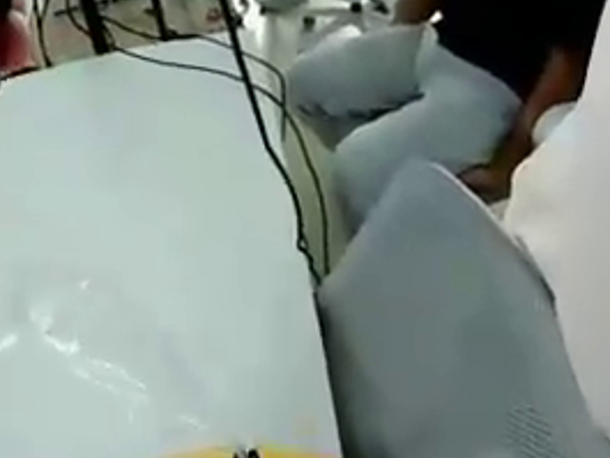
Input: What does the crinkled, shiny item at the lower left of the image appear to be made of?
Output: It appears to be made of clear plastic.
Input: Which is nearest the camera out of the spot at column 104, row 37 and the spot at column 143, row 387?
Output: the spot at column 143, row 387
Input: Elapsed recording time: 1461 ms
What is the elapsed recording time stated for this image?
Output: The stated elapsed recording time is 1461 ms.
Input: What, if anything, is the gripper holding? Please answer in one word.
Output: Nothing
Input: How far apart are the point @ column 90, row 334 and the spot at column 406, row 10 in real space, point to point?
Output: 98.3 cm
Input: am i right that the point @ column 90, row 334 is further from camera than the spot at column 406, row 10
True or false?
Output: false
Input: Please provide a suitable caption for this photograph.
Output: A white work surface with dark cables along its edge, beside a seated person in light-coloured trousers.
